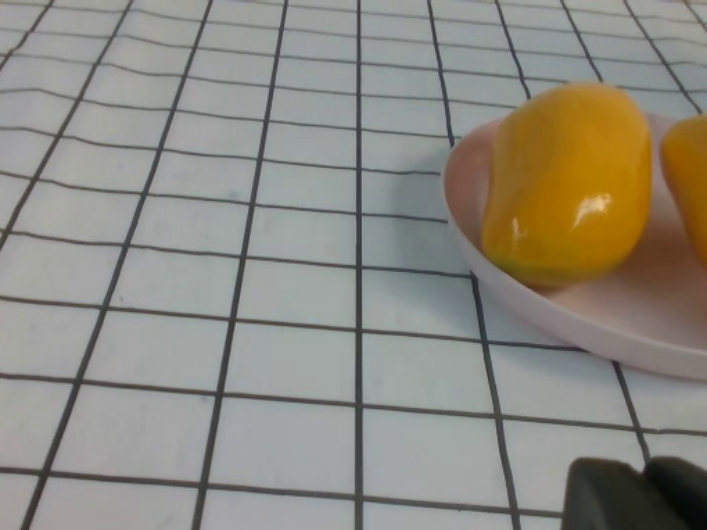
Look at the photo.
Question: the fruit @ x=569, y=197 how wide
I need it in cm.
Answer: about 5.9 cm

